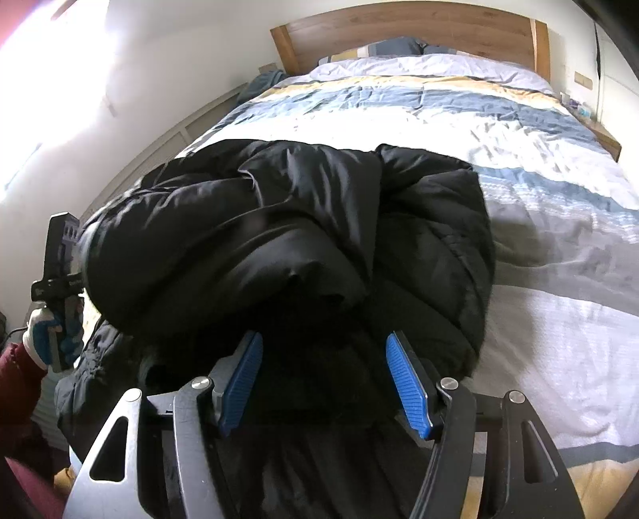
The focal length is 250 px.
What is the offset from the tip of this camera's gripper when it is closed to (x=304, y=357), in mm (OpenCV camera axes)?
(-14, 18, 22)

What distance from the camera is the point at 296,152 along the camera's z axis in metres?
0.187

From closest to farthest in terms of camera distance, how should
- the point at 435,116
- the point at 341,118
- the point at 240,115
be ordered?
the point at 435,116, the point at 341,118, the point at 240,115

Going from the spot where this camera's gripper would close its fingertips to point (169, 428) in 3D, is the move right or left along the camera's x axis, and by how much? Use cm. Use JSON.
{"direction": "left", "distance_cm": 5.2}

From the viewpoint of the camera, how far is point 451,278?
16.6 cm

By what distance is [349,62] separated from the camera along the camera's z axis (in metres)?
1.002

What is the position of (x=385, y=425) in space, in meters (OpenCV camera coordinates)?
(0.045, 0.114, 0.155)

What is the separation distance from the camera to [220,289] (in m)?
0.121

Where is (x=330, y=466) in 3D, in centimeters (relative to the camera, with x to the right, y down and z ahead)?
(0.4, 13.8, 13.6)

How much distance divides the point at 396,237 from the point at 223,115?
1.960m

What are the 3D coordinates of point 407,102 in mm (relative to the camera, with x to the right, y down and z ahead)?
(255, -529, 601)

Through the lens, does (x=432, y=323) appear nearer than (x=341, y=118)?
Yes

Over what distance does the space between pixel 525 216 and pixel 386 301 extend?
27.4 centimetres

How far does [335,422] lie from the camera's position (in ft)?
0.495

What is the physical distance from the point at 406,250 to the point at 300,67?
1.842 m

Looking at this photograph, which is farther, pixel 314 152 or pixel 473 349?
pixel 314 152

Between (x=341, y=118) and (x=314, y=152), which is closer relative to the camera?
(x=314, y=152)

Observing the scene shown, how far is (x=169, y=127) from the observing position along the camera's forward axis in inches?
45.53

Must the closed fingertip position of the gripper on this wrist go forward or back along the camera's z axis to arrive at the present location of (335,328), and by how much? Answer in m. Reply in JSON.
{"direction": "forward", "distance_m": 0.026}

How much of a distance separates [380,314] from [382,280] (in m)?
0.025

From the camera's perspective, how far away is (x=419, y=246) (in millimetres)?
177

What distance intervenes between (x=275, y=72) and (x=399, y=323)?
1843 millimetres

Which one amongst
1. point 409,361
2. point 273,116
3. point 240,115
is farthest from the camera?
point 240,115

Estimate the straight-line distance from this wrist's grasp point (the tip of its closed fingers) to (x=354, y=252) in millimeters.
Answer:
56

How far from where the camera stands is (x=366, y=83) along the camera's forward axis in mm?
840

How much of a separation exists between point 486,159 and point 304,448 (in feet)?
1.618

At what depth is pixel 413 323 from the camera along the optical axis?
0.153 m
